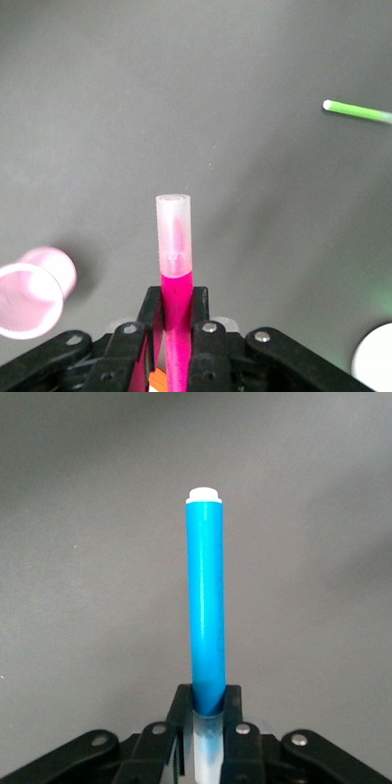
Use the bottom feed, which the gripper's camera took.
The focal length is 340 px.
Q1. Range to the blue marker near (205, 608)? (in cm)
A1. around 14.2 centimetres

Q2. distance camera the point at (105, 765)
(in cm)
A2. around 10.8 centimetres

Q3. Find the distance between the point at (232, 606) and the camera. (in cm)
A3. around 35.3 centimetres

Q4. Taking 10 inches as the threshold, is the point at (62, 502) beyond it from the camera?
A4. yes

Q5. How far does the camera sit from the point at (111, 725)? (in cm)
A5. around 38.1 centimetres

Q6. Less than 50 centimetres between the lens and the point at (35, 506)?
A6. yes

